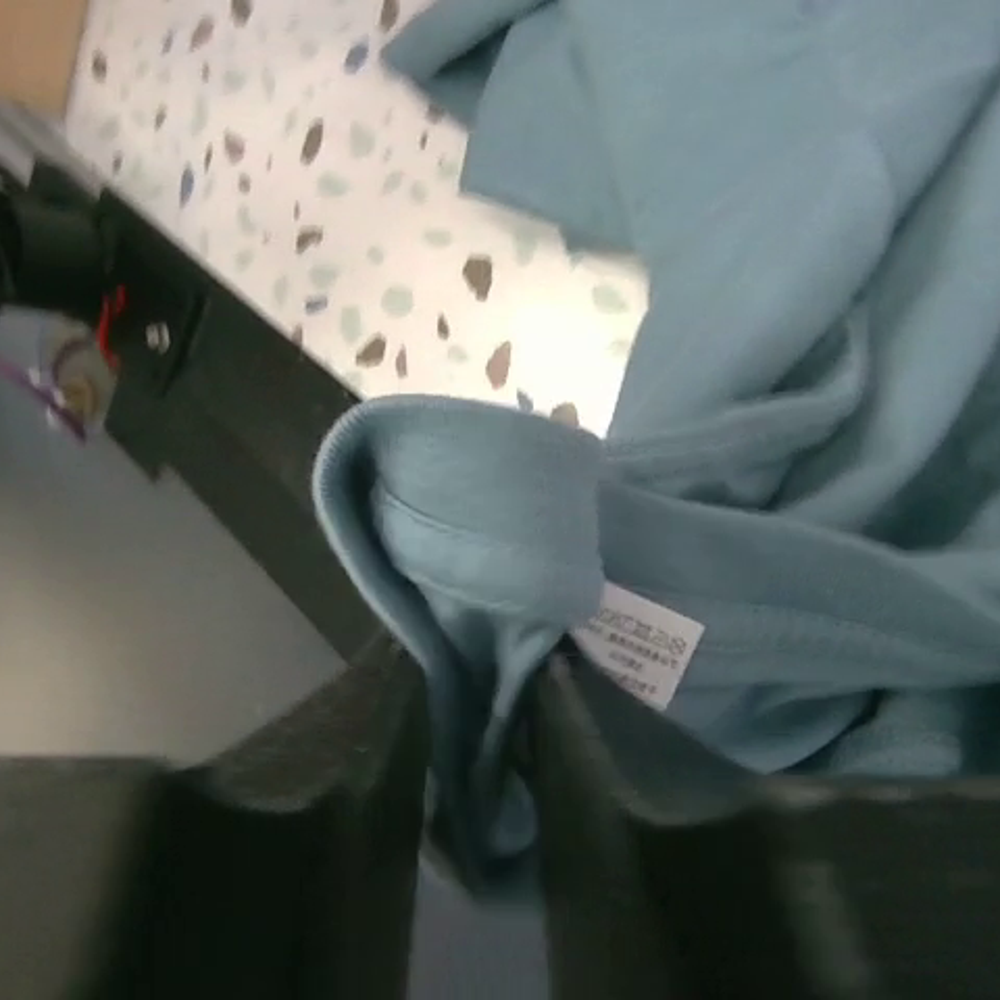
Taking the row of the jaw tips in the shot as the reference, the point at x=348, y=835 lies below it.
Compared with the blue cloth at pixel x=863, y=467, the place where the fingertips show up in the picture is lower.
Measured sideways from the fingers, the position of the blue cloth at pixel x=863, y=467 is 100 mm to the right.
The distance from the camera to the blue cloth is 211 mm.
